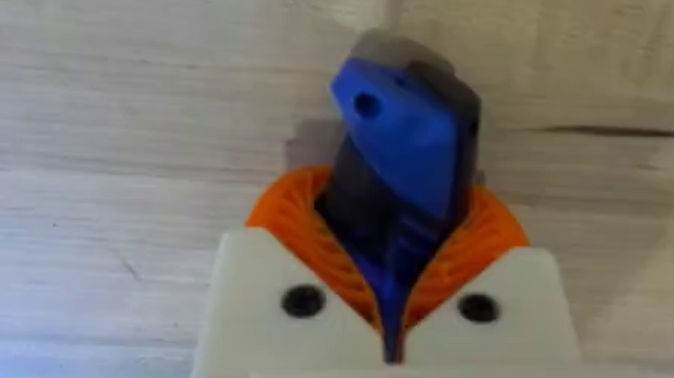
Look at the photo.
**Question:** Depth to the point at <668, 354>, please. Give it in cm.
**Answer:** 24.1

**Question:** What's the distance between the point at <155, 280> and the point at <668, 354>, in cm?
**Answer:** 22.5

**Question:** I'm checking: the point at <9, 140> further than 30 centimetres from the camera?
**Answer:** Nope

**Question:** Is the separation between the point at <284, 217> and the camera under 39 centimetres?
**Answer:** Yep

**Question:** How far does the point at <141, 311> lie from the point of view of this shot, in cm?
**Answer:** 24.1

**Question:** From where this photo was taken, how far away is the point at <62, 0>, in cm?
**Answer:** 17.7

